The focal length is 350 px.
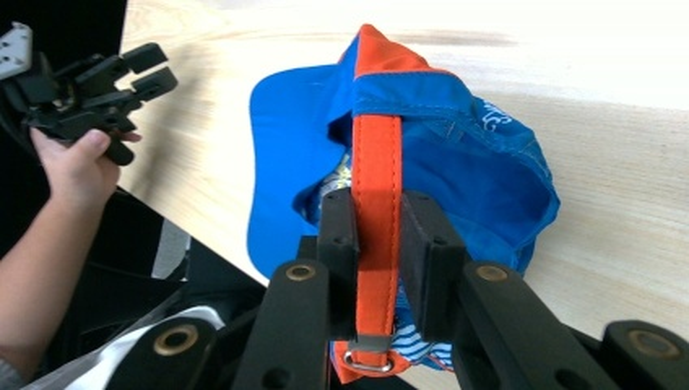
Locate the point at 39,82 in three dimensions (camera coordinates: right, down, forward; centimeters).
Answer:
(-26.9, -10.0, 31.0)

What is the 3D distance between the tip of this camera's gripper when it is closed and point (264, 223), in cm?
21.9

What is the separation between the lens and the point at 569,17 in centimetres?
18.2

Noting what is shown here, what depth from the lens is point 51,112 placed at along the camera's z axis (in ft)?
1.088

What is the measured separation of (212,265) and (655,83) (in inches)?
18.89

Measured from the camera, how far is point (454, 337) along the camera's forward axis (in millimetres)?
77

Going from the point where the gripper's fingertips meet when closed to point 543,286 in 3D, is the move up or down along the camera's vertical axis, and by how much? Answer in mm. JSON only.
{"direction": "down", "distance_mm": 42}

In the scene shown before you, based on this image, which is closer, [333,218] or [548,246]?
[333,218]

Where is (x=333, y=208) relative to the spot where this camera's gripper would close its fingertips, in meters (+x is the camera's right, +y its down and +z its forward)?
(-0.011, -0.003, -0.018)

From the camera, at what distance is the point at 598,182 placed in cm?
17.2

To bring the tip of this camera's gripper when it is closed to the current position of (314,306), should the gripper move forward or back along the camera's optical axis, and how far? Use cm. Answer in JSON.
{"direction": "back", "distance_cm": 5.1}

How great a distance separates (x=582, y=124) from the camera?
17.7cm

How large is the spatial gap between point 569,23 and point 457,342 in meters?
0.185

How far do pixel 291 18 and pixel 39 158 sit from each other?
28.9 centimetres

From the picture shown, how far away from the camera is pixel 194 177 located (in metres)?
0.400

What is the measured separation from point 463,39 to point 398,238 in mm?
166

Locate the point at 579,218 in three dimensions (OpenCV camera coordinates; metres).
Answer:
(0.118, 0.012, 0.176)

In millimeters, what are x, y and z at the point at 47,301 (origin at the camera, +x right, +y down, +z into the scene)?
(-346, 125, 410)

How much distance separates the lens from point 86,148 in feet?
1.135

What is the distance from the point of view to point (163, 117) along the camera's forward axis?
45.0 cm

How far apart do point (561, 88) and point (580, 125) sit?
0.022 meters

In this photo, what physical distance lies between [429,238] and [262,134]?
260mm

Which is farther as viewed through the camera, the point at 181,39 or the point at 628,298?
the point at 181,39

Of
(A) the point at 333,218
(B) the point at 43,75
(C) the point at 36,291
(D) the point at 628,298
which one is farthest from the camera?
(C) the point at 36,291

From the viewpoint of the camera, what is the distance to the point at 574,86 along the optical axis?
0.180m

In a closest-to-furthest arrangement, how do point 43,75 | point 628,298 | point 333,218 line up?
point 333,218, point 628,298, point 43,75
